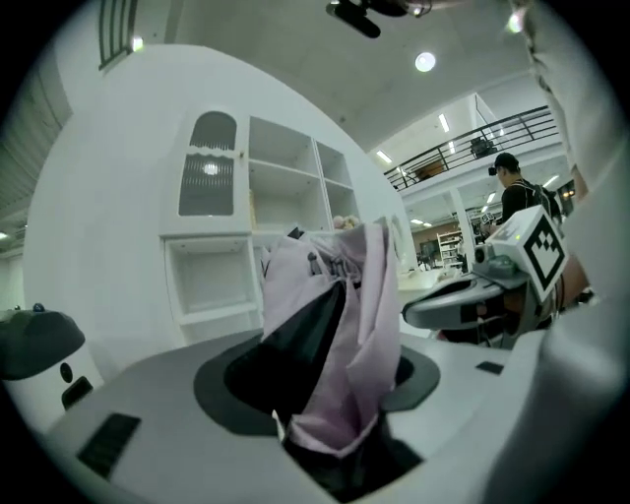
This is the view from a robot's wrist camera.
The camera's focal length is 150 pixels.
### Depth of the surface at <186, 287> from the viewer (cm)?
50.4cm

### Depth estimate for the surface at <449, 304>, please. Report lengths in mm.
106mm

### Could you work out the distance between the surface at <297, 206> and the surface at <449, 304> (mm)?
909mm

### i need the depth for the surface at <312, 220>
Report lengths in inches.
32.6in

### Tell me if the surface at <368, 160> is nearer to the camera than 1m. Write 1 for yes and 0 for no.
0

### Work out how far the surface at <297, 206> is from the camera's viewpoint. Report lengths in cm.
91.2cm

